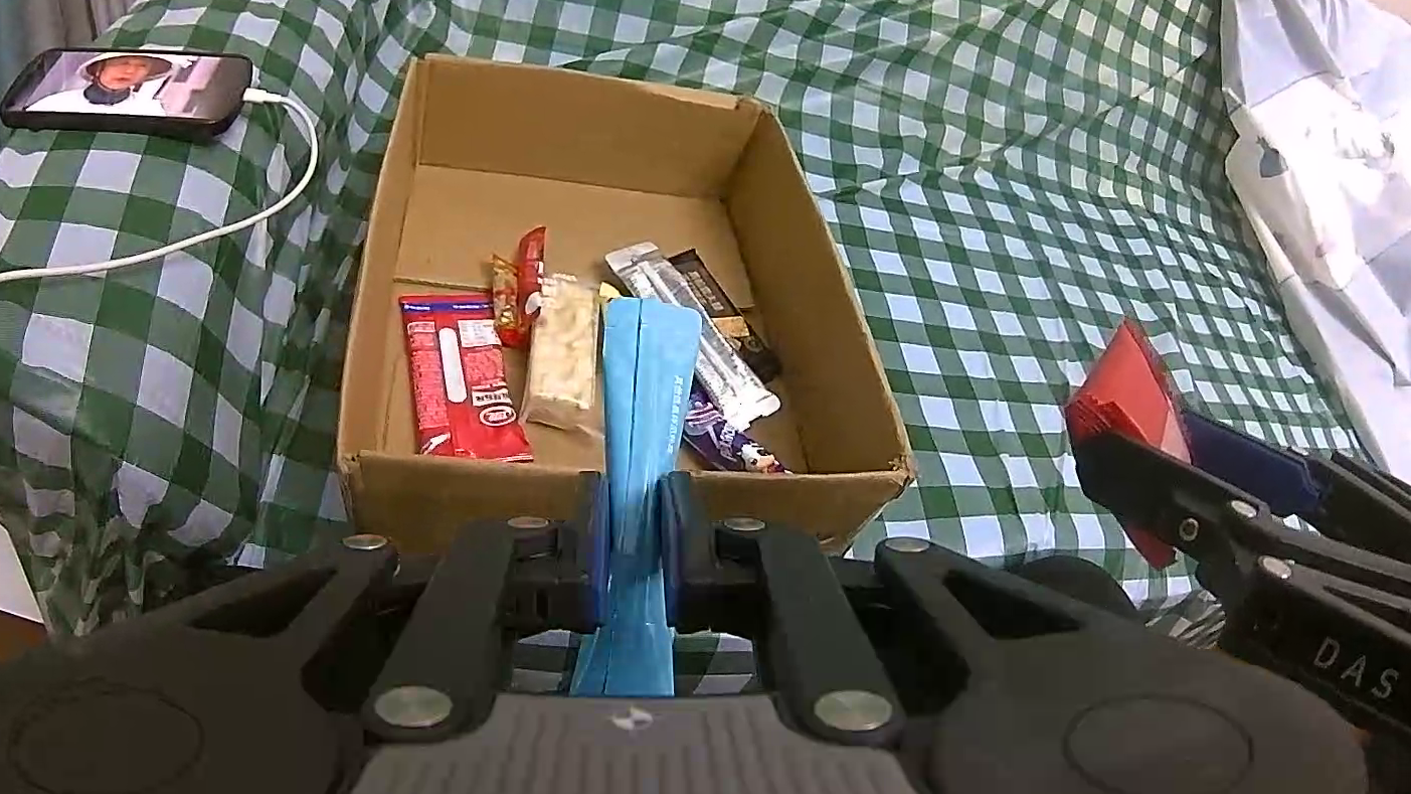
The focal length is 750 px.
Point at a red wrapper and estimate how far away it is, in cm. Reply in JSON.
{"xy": [466, 414], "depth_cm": 41.0}
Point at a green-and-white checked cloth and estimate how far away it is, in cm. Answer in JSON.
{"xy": [968, 9], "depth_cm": 75.3}
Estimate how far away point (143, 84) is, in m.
0.350
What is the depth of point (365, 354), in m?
0.360
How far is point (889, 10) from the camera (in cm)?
74.4
